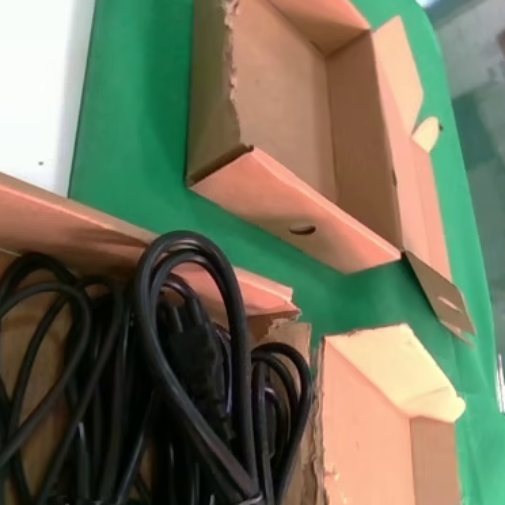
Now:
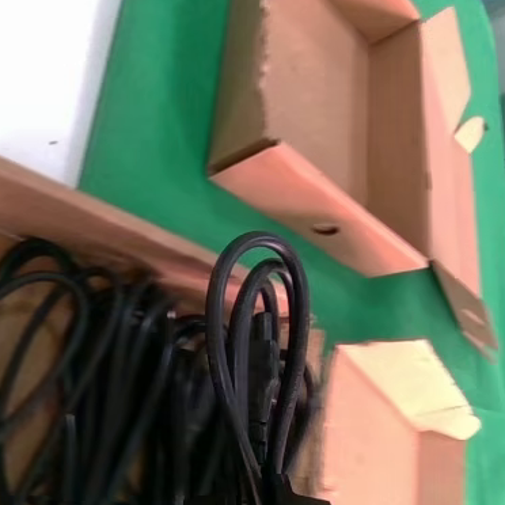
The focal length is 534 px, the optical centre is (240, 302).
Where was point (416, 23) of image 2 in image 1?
[367, 33]
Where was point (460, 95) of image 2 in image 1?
[414, 98]
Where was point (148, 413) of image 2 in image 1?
[156, 410]
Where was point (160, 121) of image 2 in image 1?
[139, 137]
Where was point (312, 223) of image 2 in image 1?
[290, 224]
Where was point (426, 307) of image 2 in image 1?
[404, 299]
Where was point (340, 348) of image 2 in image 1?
[327, 339]
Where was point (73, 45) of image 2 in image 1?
[52, 71]
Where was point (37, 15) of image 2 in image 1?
[15, 45]
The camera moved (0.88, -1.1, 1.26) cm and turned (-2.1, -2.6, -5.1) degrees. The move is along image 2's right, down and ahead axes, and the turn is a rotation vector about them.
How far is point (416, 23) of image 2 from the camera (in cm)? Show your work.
In image 1: (367, 33)
Lens distortion: small
Corrected for the turn = (367, 33) rotated by (2.1, 2.6, 5.1) degrees = (421, 18)
Disparity in x = 421 - 416 = 5 px, too small to triangulate
Depth ≈ 47.4 cm
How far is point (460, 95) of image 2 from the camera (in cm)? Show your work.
In image 1: (414, 98)
Lens distortion: small
Corrected for the turn = (414, 98) rotated by (2.1, 2.6, 5.1) degrees = (463, 90)
Disparity in y = 90 - 95 = -5 px, too small to triangulate
Depth ≈ 58.3 cm
